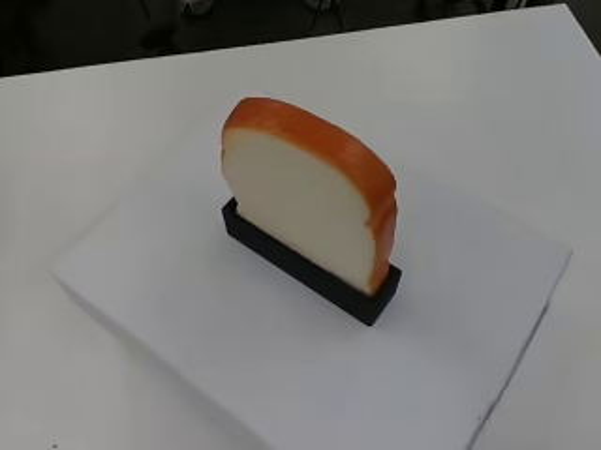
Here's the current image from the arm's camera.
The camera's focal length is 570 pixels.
- What's the depth of the spot at (166, 321) in this frame?
- 0.357 m.
- From where this photo was taken, how far away is the spot at (260, 362)?
- 0.340 m.
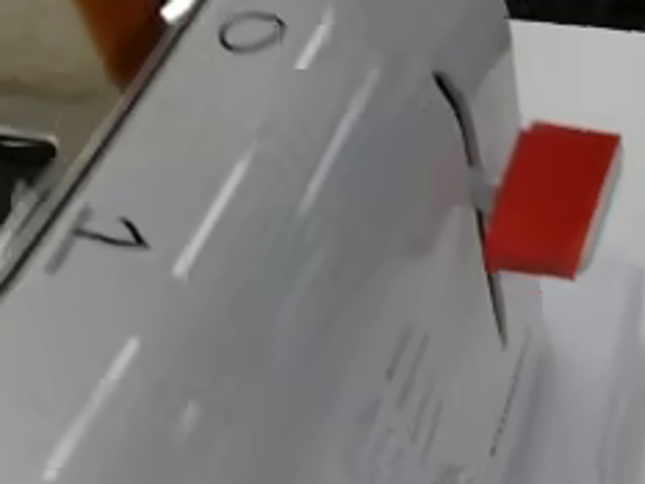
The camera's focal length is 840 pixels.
- What's the depth of the spot at (48, 64) in this frame?
- 0.167 m.
- From where this photo was taken, how far away is the spot at (422, 482)?
- 0.191 m.
